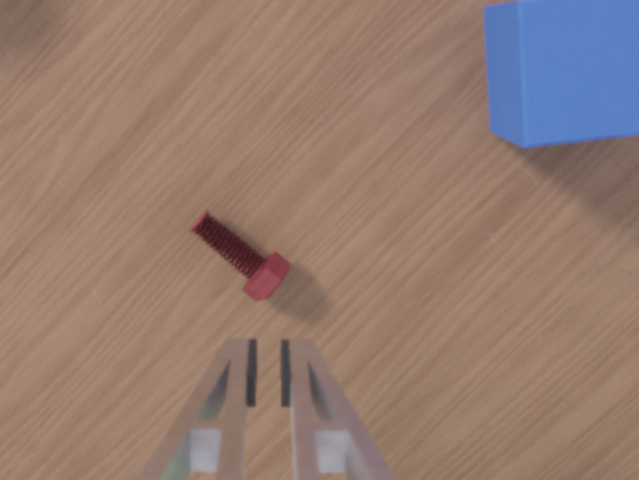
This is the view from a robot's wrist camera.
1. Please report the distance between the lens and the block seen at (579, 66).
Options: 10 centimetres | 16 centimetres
16 centimetres
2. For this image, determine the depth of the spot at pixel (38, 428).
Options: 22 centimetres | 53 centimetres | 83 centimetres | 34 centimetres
22 centimetres
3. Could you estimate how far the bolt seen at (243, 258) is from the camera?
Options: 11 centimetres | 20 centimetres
20 centimetres
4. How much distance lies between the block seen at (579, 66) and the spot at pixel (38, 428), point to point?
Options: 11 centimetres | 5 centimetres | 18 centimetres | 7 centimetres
18 centimetres
